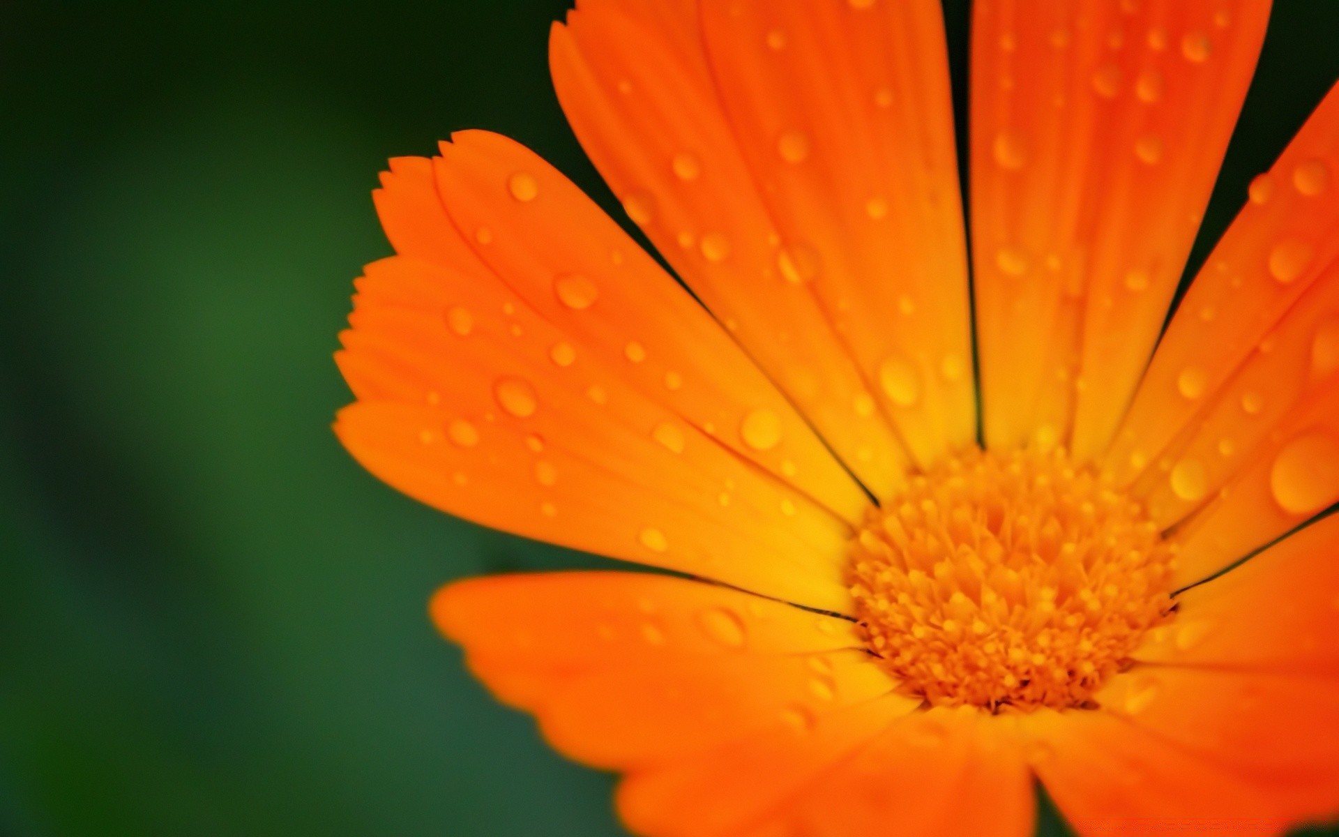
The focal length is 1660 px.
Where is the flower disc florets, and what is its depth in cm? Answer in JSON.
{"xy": [1007, 582], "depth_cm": 7.8}
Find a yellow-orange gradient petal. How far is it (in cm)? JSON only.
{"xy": [653, 662], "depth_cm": 6.8}
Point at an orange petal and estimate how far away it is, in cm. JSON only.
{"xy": [561, 441], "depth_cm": 7.7}
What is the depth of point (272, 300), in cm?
8.1
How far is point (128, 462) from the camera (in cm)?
7.8
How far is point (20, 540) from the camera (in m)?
0.08
